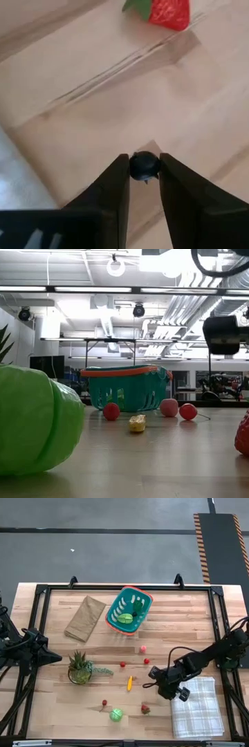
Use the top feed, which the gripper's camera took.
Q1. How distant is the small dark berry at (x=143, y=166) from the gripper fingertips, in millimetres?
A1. roughly 6 mm

